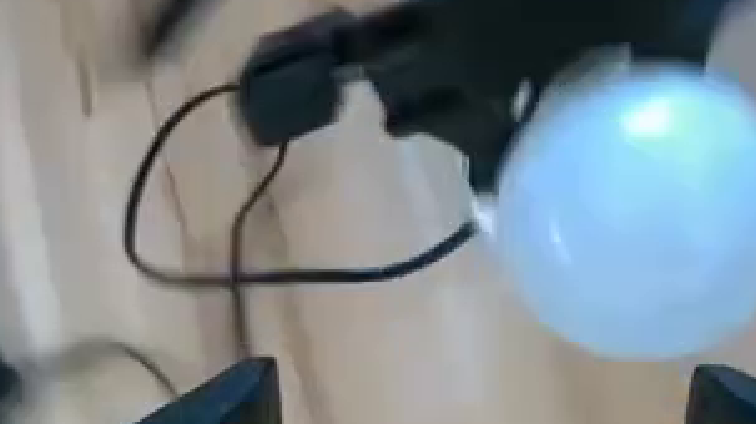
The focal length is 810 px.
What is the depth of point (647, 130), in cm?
15.4
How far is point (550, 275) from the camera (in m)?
0.166
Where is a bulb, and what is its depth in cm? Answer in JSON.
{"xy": [647, 198], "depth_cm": 15.4}
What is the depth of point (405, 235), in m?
0.347
